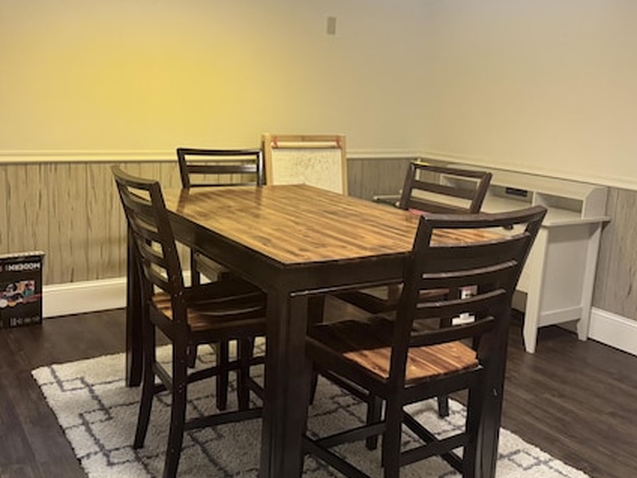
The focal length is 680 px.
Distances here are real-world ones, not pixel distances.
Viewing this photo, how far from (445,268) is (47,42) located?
280cm

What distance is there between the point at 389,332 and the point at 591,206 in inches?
83.1

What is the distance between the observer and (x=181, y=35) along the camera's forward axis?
3.95 m

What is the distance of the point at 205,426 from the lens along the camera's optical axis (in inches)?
87.4

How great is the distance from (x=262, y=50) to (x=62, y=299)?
6.36ft

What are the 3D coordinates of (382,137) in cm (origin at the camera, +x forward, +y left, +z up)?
(493, -47, 74)

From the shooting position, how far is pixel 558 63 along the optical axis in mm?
4063

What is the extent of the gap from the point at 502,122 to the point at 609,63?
834 millimetres

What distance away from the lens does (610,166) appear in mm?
3822

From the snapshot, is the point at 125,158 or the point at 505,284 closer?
the point at 505,284

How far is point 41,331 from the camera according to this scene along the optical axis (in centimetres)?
360

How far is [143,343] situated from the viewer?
8.61 feet

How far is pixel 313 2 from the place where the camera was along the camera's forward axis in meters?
4.38

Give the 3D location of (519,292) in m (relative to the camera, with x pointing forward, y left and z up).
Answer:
(4.06, -1.19, -0.31)

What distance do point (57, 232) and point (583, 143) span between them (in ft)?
10.0

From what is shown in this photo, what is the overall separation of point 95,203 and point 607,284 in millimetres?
2952

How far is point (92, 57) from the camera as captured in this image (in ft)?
12.2

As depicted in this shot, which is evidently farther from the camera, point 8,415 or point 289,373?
point 8,415

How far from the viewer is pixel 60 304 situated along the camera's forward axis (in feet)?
12.6

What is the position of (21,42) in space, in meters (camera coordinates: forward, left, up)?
(3.51, 1.57, 1.04)

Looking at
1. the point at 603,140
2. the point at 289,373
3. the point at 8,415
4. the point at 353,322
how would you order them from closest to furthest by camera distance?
1. the point at 289,373
2. the point at 353,322
3. the point at 8,415
4. the point at 603,140

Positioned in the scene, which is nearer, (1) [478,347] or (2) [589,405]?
(1) [478,347]

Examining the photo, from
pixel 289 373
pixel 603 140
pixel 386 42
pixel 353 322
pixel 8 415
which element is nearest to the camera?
pixel 289 373
